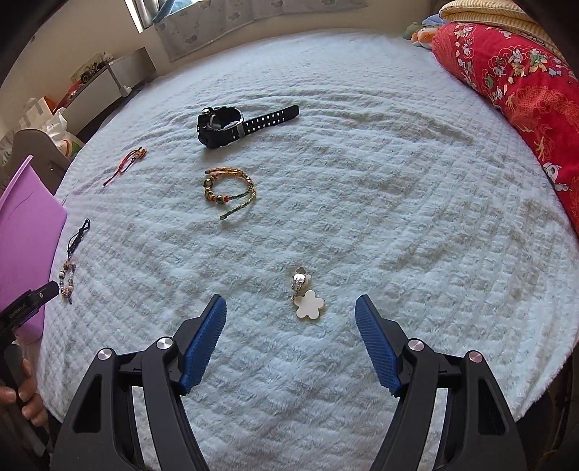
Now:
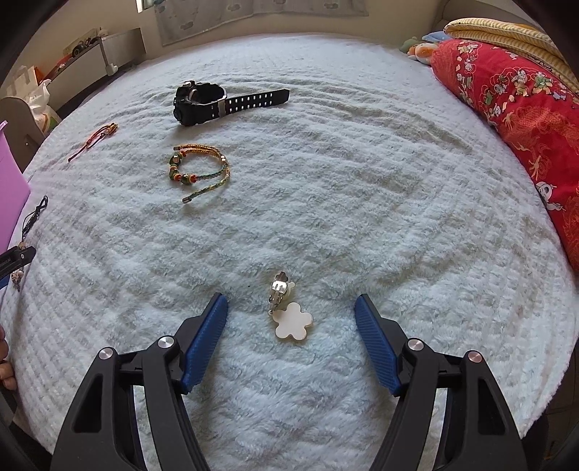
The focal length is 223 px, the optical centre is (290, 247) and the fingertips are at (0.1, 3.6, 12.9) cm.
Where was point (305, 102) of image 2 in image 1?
[314, 115]
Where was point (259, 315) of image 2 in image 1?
[285, 301]
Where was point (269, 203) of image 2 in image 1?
[289, 214]
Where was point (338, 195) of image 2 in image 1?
[344, 203]
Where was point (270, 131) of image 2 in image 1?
[285, 149]
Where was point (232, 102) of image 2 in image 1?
[249, 124]
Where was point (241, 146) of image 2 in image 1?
[262, 166]
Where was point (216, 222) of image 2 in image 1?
[248, 233]
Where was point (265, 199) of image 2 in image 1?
[285, 212]
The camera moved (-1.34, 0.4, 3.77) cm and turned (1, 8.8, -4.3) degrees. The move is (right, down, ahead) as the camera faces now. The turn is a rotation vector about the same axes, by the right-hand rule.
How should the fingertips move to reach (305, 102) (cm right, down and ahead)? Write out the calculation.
In image 1: (314, 115)
Lens distortion: too large to triangulate
Estimated depth ~ 22.9 cm
Right of the camera ~ 1.8 cm
Down from the camera ~ -17.5 cm
From the fingertips = (right, down, depth) - fingertips = (1.8, -17.5, 22.9) - (0.1, 3.6, 12.9) = (1.7, -21.1, 10.0) cm
Between the fingers? no
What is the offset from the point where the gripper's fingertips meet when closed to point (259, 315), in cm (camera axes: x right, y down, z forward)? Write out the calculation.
In image 1: (285, 301)
Lens distortion: small
Without the rotation = (285, 301) rotated by (-1, -8.8, 4.3) degrees = (246, 304)
Disparity in x = 246 - 259 = -13 px
Pixels from centre = 246 - 290 = -44 px
Depth = (focal length * move right - pixels from centre * move ahead) / disparity = (223 * (-1.34) - (-44) * 3.77) / (-13) = (-298.82 - (-165.88)) / (-13) = -132.94 / (-13) = 10.2 cm
Right of the camera = (x - centre x) * depth / focal length = (259 - 290) * 10.2 / 223 = -1.4 cm
Down from the camera = (y - centre y) * depth / focal length = (315 - 247) * 10.2 / 223 = 3.1 cm
From the fingertips = (right, down, depth) - fingertips = (-1.4, 3.1, 10.2) - (0.1, 3.6, 12.9) = (-1.5, -0.5, -2.7) cm
Between the fingers? maybe
